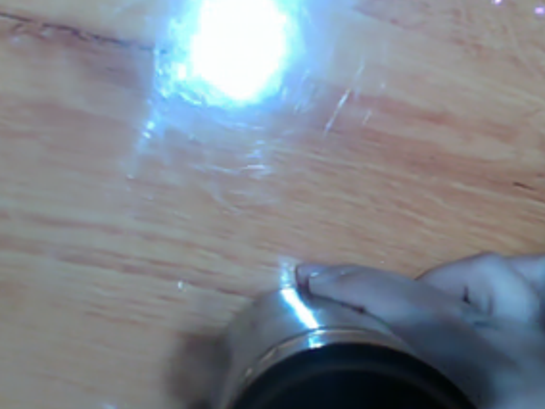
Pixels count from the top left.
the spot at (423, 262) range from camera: 12 in
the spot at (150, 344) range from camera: 12 in
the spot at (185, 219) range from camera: 12 in
